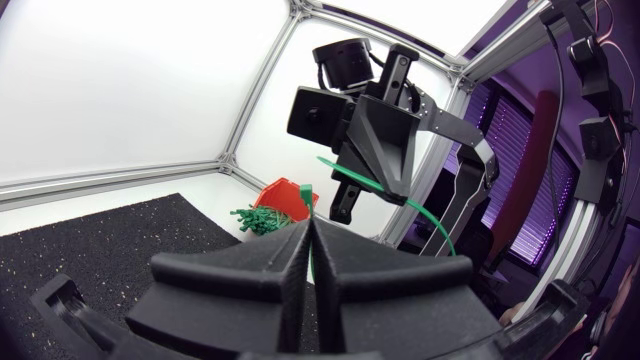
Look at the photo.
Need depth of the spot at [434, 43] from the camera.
About 637mm from the camera.
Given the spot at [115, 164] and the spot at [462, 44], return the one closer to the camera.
The spot at [115, 164] sits closer.
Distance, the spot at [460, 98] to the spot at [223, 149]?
It's about 969mm.
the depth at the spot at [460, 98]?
Roughly 689mm from the viewpoint.
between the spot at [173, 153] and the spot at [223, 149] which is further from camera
The spot at [223, 149] lies farther out.
